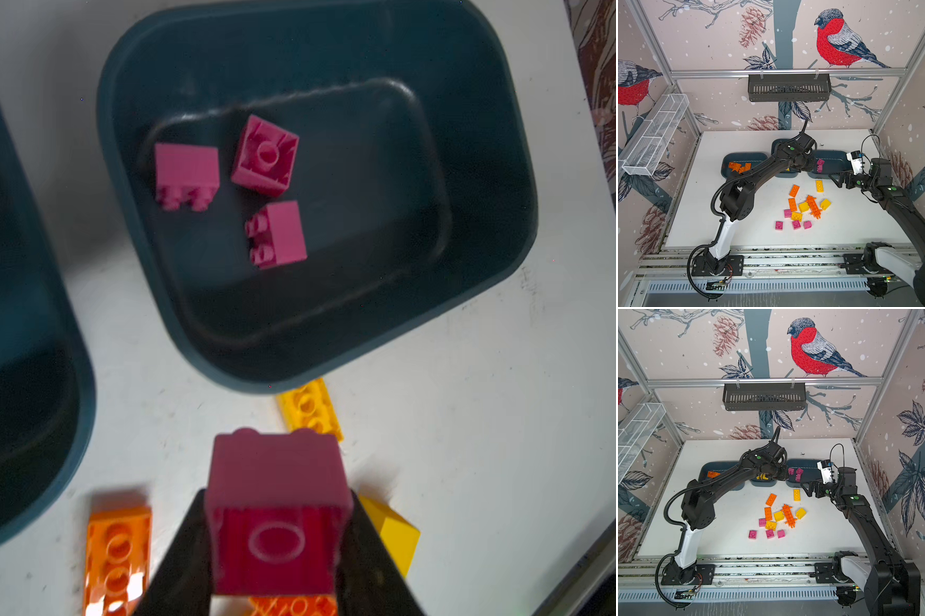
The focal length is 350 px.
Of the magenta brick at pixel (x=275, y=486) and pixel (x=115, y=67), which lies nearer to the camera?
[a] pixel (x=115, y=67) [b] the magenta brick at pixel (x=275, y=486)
b
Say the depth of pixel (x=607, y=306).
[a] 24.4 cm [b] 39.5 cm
b
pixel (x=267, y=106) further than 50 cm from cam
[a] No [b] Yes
a
